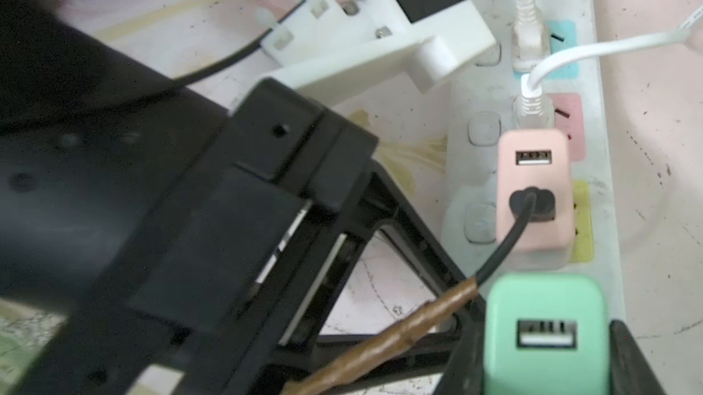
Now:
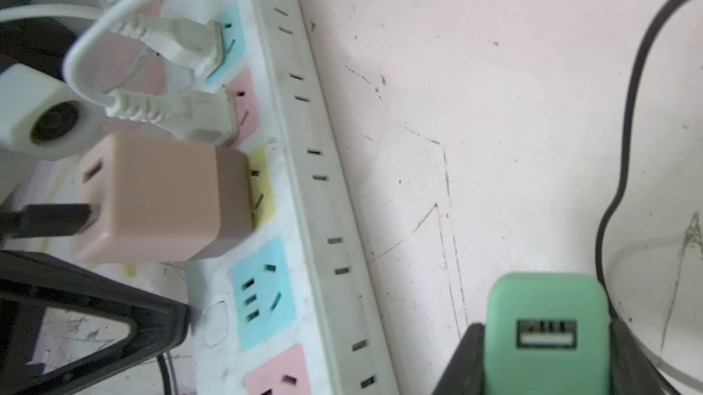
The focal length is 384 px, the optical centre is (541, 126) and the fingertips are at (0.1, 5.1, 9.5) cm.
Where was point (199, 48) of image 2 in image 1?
[544, 49]
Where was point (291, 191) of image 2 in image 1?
[617, 250]
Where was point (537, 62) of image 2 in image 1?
out of view
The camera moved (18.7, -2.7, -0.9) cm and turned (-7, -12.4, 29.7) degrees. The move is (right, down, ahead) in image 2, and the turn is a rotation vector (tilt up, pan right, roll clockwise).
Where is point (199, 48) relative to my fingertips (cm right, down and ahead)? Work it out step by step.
Same point in image 1: (544, 49)
Lens distortion: small
Corrected for the turn = (544, 49) rotated by (7, 12.4, -29.7) degrees = (573, -13)
Parallax in x = 573 - 199 = 374 px
Pixels from centre = 573 - 541 = 32 px
Depth = (focal length × move right - pixels from centre × move ahead) / parallax = (384 × 18.7 - 32 × (-0.9)) / 374 = (7180.8 - (-28.8)) / 374 = 7209.6 / 374 = 19.3 cm
Right of the camera ≈ -17.3 cm
Down from the camera ≈ -3.7 cm
From the fingertips = (right, down, depth) - fingertips = (-17.3, -3.7, 19.3) - (0.1, 5.1, 9.5) = (-17.4, -8.8, 9.8) cm
If I closed now, would that point be between the fingertips? no
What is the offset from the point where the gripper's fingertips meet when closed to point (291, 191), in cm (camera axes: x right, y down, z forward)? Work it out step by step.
Same point in image 1: (617, 250)
Lens distortion: small
Corrected for the turn = (617, 250) rotated by (7, 12.4, -29.7) degrees = (746, 132)
Parallax in x = 746 - 291 = 455 px
Pixels from centre = 746 - 541 = 205 px
Depth = (focal length × move right - pixels from centre × move ahead) / parallax = (384 × 18.7 - 205 × (-0.9)) / 455 = (7180.8 - (-184.5)) / 455 = 7365.3 / 455 = 16.2 cm
Right of the camera ≈ -10.6 cm
Down from the camera ≈ 2.6 cm
From the fingertips = (right, down, depth) - fingertips = (-10.6, 2.6, 16.2) - (0.1, 5.1, 9.5) = (-10.7, -2.5, 6.7) cm
If I closed now, would that point be between the fingertips? no
